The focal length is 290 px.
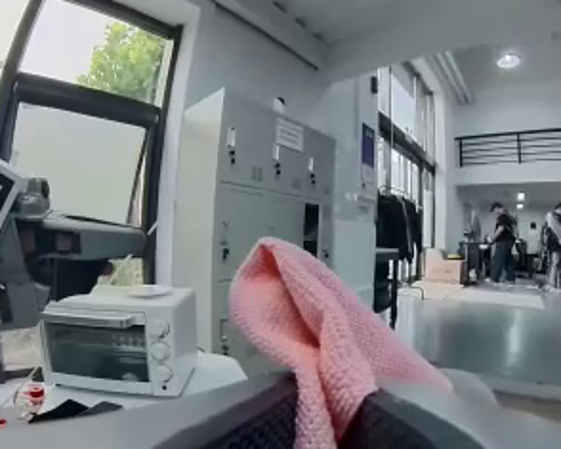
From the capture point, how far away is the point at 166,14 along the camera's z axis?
5.286 ft

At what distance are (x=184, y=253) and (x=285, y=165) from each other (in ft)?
2.25

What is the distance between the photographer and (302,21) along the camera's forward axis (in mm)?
2011

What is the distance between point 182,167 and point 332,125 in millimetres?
1573

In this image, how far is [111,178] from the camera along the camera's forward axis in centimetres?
168.9

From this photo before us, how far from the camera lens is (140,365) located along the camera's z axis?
26.43 inches

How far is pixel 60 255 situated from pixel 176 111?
1.59 metres

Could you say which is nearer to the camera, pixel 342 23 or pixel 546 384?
pixel 546 384

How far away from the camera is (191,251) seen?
1350 mm

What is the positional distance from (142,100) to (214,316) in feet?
4.65

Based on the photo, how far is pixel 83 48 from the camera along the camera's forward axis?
1.43 m

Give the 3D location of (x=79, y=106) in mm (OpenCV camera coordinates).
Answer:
(-1155, -664, 1449)

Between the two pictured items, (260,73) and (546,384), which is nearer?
(546,384)

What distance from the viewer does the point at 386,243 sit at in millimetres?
3070

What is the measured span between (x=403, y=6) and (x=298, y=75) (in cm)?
96.2

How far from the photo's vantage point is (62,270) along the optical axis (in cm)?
25.9

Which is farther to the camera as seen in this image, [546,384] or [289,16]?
[289,16]

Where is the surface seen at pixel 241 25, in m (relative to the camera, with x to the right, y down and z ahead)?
(-0.303, -1.366, 1.794)

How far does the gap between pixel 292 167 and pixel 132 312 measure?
112.9 centimetres

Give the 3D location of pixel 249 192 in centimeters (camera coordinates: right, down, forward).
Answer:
(-15.0, -15.3, 136.8)

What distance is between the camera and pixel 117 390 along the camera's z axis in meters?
0.67
